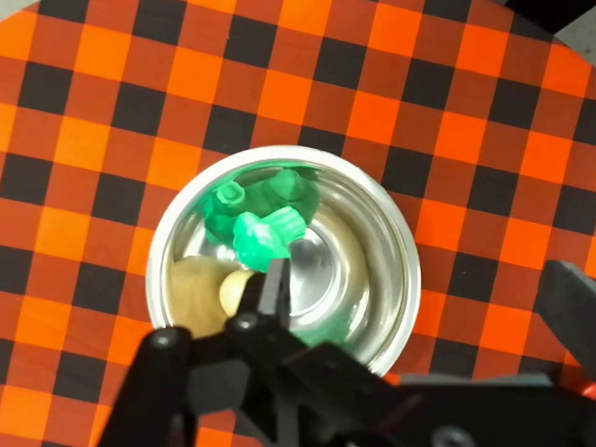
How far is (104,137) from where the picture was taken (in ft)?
1.368

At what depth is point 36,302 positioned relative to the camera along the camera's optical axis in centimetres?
42.1

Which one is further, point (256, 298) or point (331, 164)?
point (331, 164)

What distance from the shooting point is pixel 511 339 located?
405 mm

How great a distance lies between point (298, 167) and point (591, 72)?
0.935ft

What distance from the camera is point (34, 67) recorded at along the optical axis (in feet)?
1.377

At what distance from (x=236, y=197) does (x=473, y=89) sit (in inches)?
9.17

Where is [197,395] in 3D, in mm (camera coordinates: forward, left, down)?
(111, 24, 41)

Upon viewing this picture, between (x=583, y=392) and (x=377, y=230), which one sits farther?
(x=583, y=392)

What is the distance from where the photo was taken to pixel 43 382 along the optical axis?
1.383ft

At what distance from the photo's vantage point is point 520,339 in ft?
1.327

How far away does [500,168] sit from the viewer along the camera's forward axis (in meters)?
0.402

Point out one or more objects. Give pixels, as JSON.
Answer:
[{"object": "egg", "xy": [232, 292]}]

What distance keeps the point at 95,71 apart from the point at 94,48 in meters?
0.020

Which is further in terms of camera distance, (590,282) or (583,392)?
(583,392)

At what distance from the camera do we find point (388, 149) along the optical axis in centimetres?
40.6

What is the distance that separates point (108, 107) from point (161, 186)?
0.084 meters

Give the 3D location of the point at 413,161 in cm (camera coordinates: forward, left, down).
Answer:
(40.5, -10.4, -5.6)
